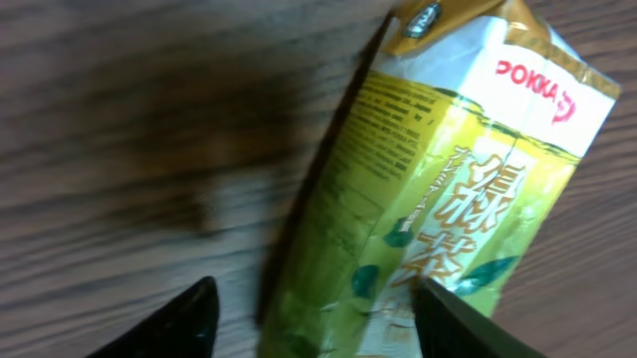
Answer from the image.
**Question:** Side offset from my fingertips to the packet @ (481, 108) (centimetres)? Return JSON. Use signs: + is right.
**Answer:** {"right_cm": 3.8}

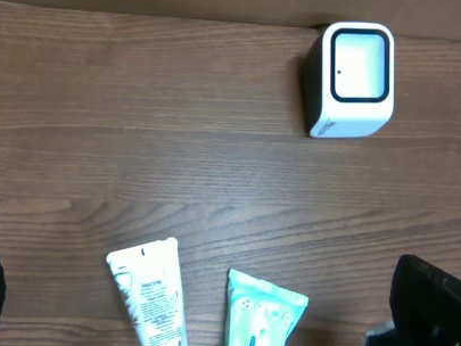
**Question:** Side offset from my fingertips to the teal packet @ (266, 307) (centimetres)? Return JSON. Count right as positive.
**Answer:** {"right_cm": 8.0}

